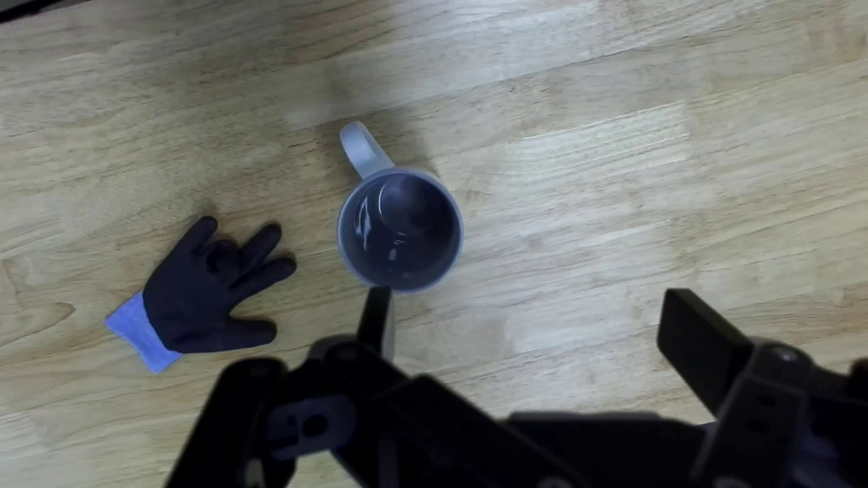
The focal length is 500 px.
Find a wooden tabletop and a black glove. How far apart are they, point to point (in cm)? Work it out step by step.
Wooden tabletop: pixel (576, 190), depth ~ 44.9 cm
Black glove: pixel (186, 295), depth ~ 45.6 cm
Gap in the image plane ~ 36.8 cm
Depth gap = 45.6 - 44.9 = 0.7 cm
Distance = sqrt(gap in the image plane**2 + depth gap**2) = sqrt(36.8**2 + 0.7**2) = 36.8 cm
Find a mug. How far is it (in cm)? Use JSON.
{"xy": [400, 231], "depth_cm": 44.8}
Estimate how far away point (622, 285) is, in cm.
47.3
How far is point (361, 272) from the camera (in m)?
0.34
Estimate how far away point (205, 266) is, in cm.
44.7
